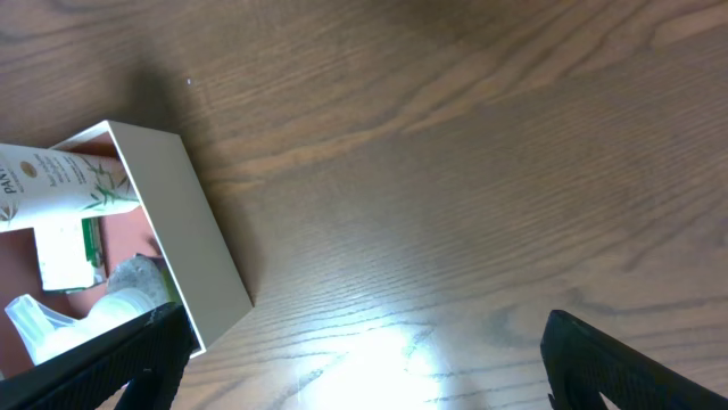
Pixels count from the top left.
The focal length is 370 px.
Is the bottle at (59, 183) further left than the gripper is?
Answer: yes
how far do I still have to push forward to be even with the bottle at (59, 183)
A rough figure will do.
Answer: 163 mm
